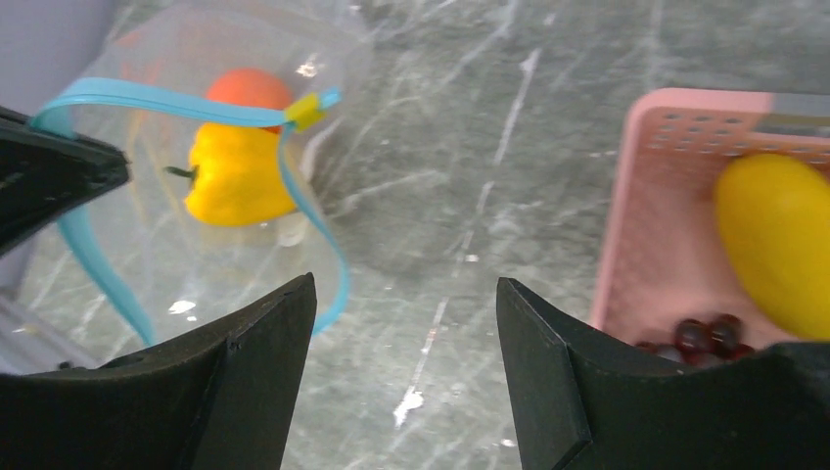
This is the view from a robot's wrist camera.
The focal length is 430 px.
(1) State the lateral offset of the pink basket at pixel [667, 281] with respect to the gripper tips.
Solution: Right: 6.9 inches
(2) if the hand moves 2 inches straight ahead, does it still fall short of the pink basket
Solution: Yes
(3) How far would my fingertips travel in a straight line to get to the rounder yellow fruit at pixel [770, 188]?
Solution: 9.1 inches
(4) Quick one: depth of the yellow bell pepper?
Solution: 12.4 inches
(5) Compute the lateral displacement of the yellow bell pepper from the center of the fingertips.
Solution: Left: 5.2 inches
